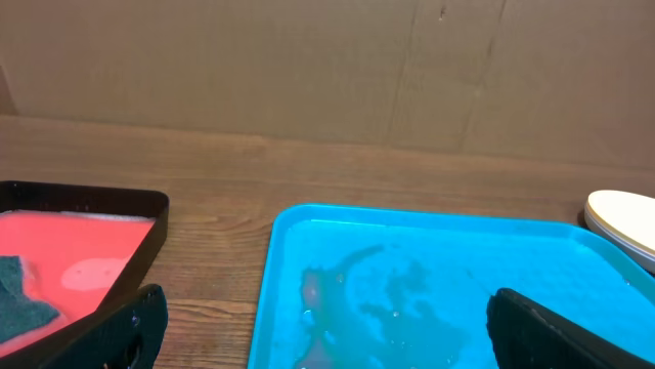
[request] Which direction and how far sideways to align the fingertips with the blue plate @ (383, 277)?
Options: left by 5.5 centimeters | right by 5.5 centimeters
[reply] right by 5.5 centimeters
[request] Could you estimate how far the blue plate is from the camera?
Options: 33.3 centimeters | 15.7 centimeters
[reply] 33.3 centimeters
